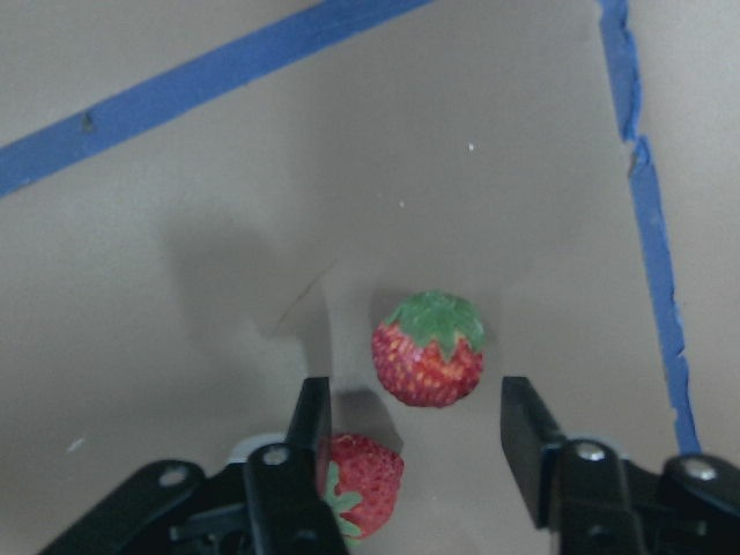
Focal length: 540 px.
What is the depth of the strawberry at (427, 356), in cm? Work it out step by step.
Physical size ≈ 3.1 cm
Edge pixels: (425, 405), (430, 291)
Size in the image = sqrt((430 - 425)^2 + (405 - 291)^2) = 114 px
Distance = focal length * physical size / size in the image = 540 * 3.1 / 114 = 14.7 cm
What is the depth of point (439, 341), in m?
0.140
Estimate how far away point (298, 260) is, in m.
0.153
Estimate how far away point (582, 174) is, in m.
0.165
